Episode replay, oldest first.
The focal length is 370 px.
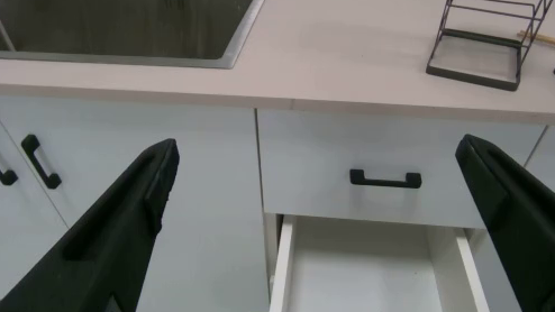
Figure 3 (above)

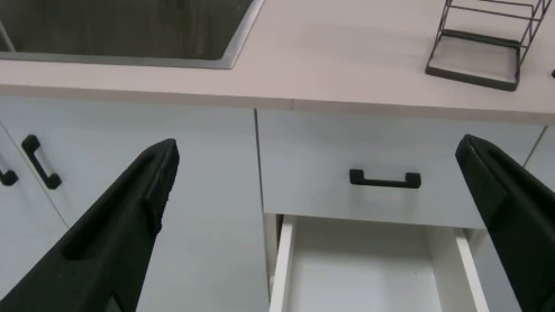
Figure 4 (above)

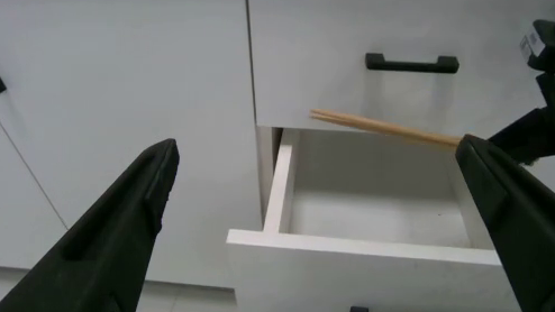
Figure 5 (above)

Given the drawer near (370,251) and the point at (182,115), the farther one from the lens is the point at (182,115).
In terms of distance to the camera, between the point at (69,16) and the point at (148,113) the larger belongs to the point at (148,113).
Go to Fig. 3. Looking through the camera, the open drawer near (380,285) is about 695 mm away.
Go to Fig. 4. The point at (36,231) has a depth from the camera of 739 mm.
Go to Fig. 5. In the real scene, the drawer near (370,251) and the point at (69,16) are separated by 429 mm, point to point.
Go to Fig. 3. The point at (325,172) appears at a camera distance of 544 mm.
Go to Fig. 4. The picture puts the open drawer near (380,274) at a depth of 715 mm.
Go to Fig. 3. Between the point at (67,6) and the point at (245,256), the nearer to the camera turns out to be the point at (245,256).
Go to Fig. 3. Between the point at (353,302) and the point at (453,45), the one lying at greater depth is the point at (353,302).
